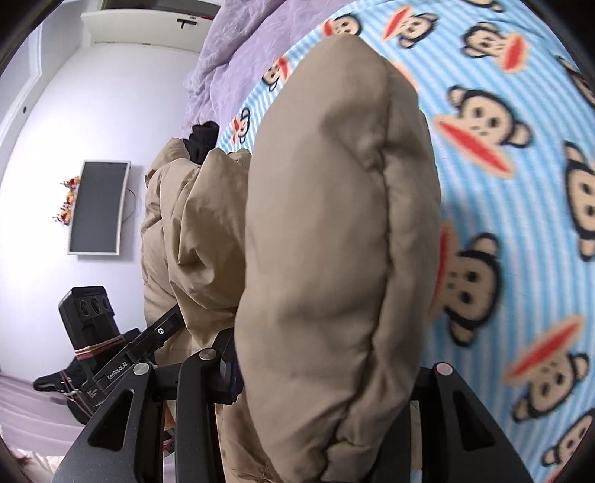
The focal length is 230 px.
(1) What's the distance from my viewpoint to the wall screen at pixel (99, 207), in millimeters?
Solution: 1176
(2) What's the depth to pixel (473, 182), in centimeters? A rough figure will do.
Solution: 12
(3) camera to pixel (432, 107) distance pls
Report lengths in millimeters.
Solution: 135
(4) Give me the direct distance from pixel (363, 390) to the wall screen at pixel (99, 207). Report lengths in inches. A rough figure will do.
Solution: 72
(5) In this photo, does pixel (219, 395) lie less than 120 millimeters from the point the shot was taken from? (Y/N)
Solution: Y
